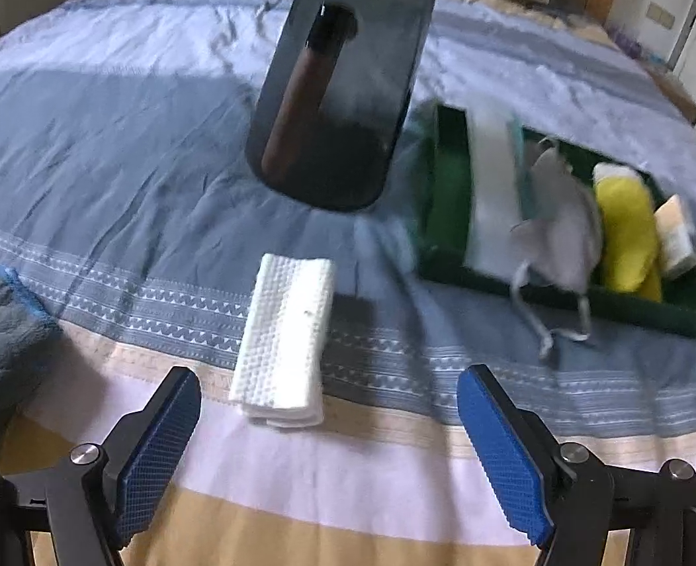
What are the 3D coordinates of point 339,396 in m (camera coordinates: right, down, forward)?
(-0.005, 0.069, 0.246)

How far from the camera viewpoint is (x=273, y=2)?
2.335 feet

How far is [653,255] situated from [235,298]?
384mm

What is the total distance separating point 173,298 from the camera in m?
0.267

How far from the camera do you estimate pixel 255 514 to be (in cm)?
19.6

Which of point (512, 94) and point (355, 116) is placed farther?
point (512, 94)

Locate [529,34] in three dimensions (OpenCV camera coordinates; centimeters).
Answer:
(48.0, -63.3, 85.8)

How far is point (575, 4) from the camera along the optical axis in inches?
49.78

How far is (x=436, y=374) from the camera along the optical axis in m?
0.265

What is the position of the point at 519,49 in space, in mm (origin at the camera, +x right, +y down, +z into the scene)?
(379, -499, 742)

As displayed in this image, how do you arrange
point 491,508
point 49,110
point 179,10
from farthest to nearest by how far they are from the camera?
point 179,10 > point 49,110 > point 491,508

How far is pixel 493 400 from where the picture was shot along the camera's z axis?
96mm

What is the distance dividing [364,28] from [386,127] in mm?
92

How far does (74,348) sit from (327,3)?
28.5 centimetres

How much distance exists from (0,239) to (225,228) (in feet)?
0.692

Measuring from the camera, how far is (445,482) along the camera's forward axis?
223 millimetres

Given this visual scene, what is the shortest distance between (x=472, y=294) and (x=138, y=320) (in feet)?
0.797

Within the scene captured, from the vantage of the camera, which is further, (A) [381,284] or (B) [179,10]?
(B) [179,10]

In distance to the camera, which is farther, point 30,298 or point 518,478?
point 30,298

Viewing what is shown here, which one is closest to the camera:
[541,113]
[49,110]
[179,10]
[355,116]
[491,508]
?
[491,508]

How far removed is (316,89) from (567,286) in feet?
0.756

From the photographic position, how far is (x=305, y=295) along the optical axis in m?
0.253

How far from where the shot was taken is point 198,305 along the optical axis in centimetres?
26.8
